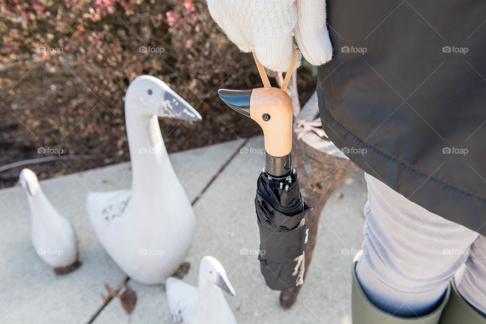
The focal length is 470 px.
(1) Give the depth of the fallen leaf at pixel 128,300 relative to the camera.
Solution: 107.2 cm
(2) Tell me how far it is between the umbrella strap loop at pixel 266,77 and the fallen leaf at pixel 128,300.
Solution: 67.7 cm
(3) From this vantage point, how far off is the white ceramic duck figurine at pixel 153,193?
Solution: 98.1 cm
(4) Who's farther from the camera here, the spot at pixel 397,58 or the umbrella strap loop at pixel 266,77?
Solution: the umbrella strap loop at pixel 266,77
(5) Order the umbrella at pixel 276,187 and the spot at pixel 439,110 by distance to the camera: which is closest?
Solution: the spot at pixel 439,110
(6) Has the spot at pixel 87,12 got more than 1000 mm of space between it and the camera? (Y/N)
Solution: Y
